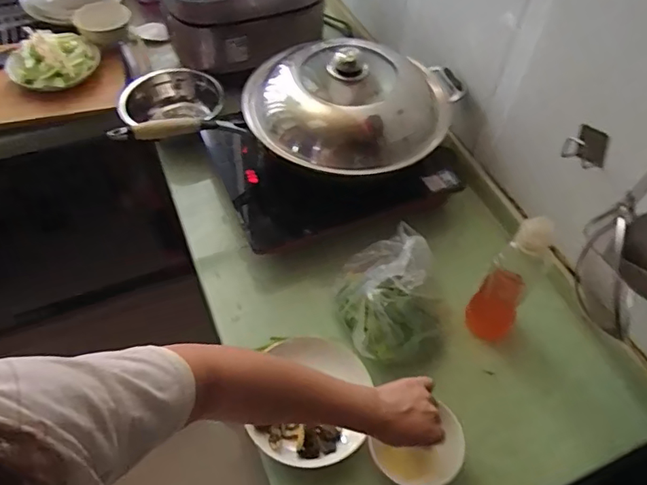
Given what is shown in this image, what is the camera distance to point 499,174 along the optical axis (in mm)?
921

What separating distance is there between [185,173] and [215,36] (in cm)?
29.0

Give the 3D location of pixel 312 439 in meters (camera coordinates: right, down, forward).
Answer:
(-0.015, 0.256, 0.679)

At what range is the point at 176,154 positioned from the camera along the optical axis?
101.3cm

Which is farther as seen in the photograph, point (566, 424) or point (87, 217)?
point (87, 217)

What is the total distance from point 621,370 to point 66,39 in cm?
122.5

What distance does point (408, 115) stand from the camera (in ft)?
2.78

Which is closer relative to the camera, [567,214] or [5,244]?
[567,214]

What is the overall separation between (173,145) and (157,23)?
43.9 centimetres

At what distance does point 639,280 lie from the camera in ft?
1.89

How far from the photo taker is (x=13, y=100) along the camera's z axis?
109.3 cm

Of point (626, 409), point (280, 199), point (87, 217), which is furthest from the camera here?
point (87, 217)

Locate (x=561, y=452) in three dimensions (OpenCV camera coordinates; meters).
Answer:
(0.320, 0.283, 0.702)

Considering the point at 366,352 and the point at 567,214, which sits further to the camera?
the point at 567,214

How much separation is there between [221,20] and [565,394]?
897 millimetres

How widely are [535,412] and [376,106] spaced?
0.51 metres

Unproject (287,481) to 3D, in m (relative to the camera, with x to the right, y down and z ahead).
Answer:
(-0.045, 0.301, 0.654)

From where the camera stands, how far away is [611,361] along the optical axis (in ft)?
2.46

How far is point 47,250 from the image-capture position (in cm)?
145.9

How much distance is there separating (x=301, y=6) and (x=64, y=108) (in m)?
0.53

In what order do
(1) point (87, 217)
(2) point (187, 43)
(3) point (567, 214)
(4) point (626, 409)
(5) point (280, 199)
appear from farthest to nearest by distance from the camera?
(1) point (87, 217)
(2) point (187, 43)
(5) point (280, 199)
(3) point (567, 214)
(4) point (626, 409)

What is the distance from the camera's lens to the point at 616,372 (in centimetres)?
74.2

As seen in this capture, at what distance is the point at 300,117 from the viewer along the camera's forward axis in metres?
0.85
